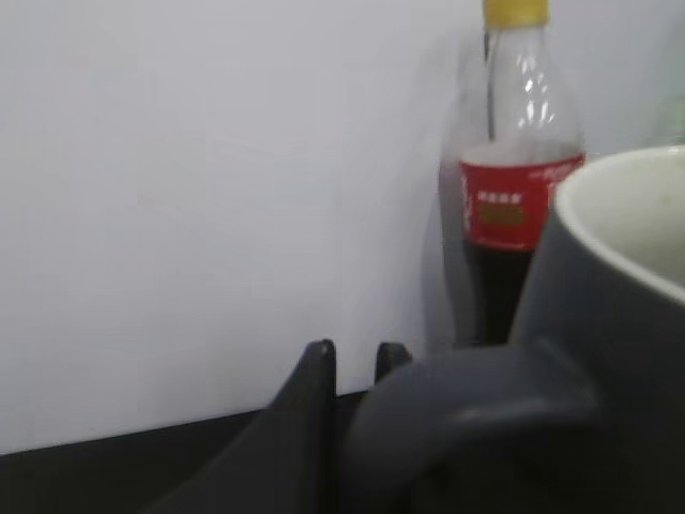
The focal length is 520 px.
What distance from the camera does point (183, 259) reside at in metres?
0.307

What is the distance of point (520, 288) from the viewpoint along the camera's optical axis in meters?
0.270

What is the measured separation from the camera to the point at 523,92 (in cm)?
25.8

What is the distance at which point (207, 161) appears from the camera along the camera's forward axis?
0.956 ft

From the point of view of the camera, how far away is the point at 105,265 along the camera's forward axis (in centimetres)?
30.3

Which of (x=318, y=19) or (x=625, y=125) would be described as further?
(x=625, y=125)

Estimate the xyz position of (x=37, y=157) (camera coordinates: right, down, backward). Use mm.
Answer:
(-161, -43, -281)

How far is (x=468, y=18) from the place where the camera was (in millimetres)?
284

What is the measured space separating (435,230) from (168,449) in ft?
0.672

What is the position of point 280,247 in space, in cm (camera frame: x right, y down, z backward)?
(-3.7, 0.5, -31.1)

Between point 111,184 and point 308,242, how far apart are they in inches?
4.45

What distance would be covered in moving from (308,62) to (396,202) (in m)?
0.093

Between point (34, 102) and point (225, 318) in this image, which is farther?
point (225, 318)

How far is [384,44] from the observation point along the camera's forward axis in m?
0.283

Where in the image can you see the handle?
[460,403]

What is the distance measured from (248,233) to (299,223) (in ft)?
0.098

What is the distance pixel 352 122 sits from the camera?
294mm
